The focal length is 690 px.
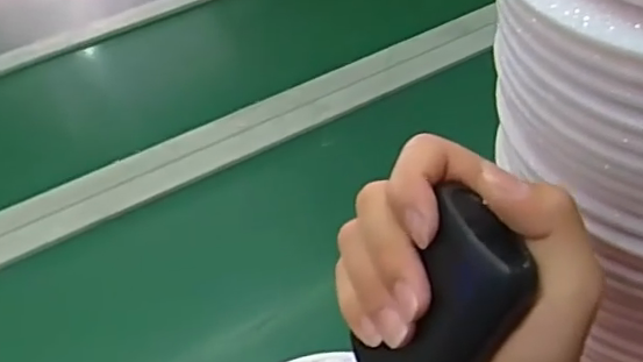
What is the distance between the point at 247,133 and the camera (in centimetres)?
82.8

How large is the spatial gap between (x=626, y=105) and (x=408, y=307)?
108 mm

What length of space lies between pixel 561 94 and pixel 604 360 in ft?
0.538

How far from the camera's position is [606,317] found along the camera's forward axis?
1.079 feet

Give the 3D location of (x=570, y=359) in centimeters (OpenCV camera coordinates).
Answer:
(9.1, 6.5, 24.7)

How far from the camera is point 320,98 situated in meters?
0.821

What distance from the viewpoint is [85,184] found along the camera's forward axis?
823 millimetres

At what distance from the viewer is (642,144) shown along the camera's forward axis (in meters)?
0.246

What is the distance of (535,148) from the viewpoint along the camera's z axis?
30.1 centimetres

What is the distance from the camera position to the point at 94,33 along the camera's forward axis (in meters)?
1.096

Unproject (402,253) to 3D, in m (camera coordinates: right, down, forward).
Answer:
(0.031, 0.027, 0.260)

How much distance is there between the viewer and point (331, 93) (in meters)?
0.821

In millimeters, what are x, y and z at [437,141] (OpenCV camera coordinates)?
(46, -16, 268)

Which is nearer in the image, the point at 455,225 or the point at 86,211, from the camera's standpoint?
the point at 455,225

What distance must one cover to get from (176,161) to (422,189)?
601 millimetres

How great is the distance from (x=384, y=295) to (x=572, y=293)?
0.071m

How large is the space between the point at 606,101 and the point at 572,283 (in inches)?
2.65

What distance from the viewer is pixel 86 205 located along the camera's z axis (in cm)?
81.1

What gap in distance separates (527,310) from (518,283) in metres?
0.012
